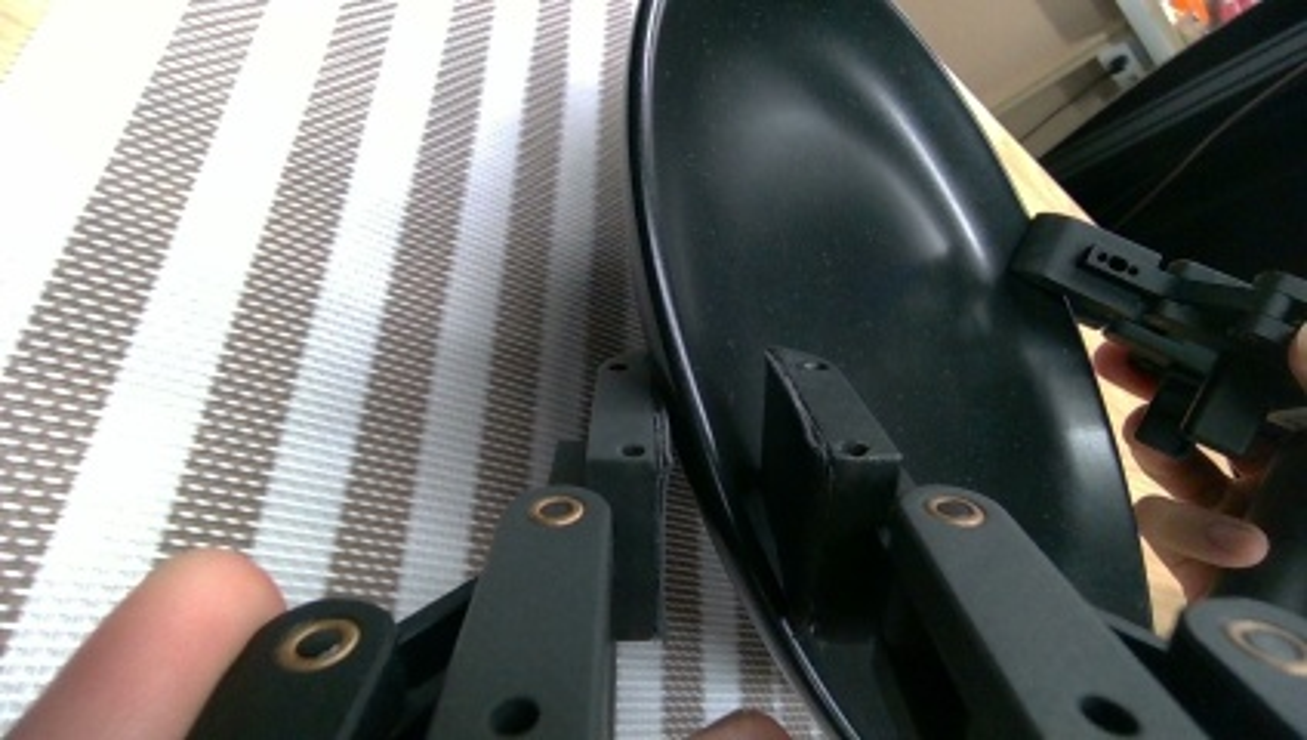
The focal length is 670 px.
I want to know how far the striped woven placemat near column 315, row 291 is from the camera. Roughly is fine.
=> 12 centimetres
